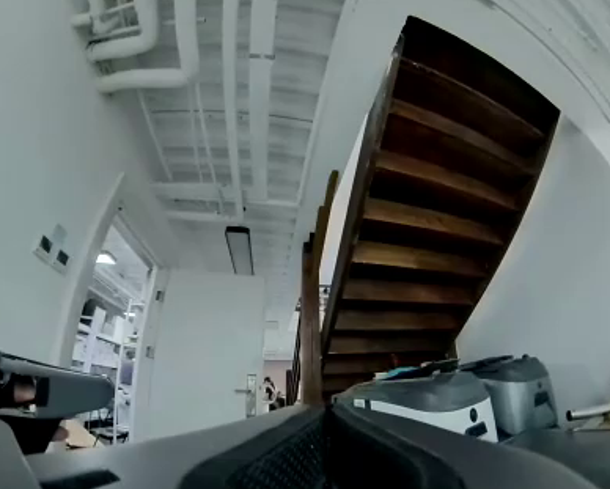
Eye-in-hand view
Seen from the camera, the spot at (417, 136) lies at a depth of 1.16 metres.
Seen from the camera, the spot at (337, 305) lies at a depth of 1.49 metres.
Seen from the camera, the spot at (115, 343) lies at a depth of 3.35 metres.
Seen from the camera, the spot at (203, 301) lies at a depth of 1.85 metres.
Seen from the camera, the spot at (349, 360) lies at a depth of 1.91 metres.
Seen from the camera, the spot at (343, 214) lies at a depth of 1.73 metres.
From where the picture was taken, the spot at (219, 178) is about 1.83 metres away.
